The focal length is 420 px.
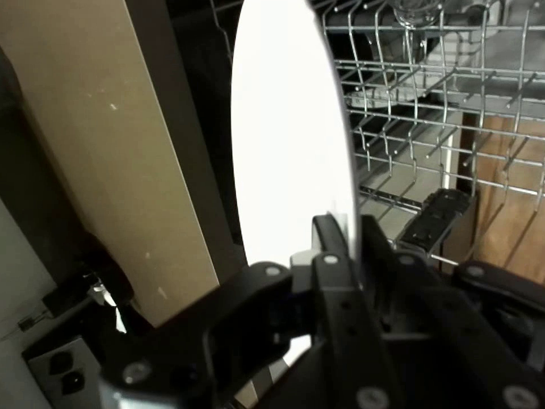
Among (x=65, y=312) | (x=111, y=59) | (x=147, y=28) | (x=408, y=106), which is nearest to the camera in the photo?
(x=147, y=28)

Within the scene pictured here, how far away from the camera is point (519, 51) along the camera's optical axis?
1.547 ft

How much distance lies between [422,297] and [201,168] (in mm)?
396

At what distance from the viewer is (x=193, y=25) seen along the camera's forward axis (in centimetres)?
52.2

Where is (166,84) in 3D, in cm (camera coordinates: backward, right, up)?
(-41.2, -10.5, 11.8)

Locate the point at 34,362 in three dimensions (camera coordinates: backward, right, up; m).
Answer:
(-1.019, -0.581, -0.386)

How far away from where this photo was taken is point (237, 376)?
108 millimetres

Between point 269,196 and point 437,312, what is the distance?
167mm

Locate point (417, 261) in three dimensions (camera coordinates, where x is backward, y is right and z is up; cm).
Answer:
(-12.8, 4.5, -1.8)

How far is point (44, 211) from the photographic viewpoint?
963 mm

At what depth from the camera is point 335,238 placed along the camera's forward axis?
14.7 centimetres

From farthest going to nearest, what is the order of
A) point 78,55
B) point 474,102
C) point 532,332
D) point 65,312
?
point 65,312 > point 474,102 > point 78,55 > point 532,332

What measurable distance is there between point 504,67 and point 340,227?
454mm

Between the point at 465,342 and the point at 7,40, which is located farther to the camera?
the point at 7,40

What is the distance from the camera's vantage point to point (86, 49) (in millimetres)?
463

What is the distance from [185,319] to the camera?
0.328ft

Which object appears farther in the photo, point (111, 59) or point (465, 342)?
point (111, 59)

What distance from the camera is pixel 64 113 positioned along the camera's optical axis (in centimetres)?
63.8

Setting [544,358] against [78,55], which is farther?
[78,55]

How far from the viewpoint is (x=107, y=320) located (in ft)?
3.60

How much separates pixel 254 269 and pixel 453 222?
50.5cm

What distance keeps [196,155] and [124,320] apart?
2.291 ft

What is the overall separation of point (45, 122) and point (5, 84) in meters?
0.09
